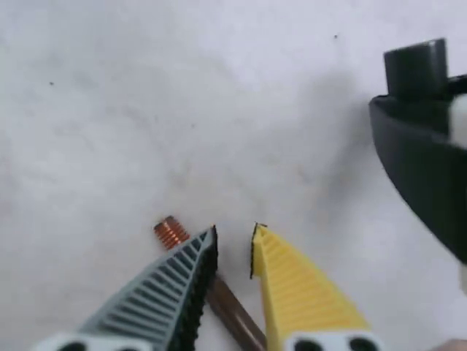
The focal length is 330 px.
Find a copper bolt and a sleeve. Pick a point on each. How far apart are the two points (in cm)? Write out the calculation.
Copper bolt: pixel (168, 232), depth ≈ 13.9 cm
Sleeve: pixel (416, 70), depth ≈ 11.4 cm
Difference across the image ≈ 10.8 cm
Depth difference = 13.9 - 11.4 = 2.5 cm
Total distance = √(difference across the image² + depth difference²) = √(10.8² + 2.5²) = 11.1 cm
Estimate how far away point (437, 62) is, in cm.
11.2
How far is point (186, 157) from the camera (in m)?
0.144
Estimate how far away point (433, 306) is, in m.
0.157
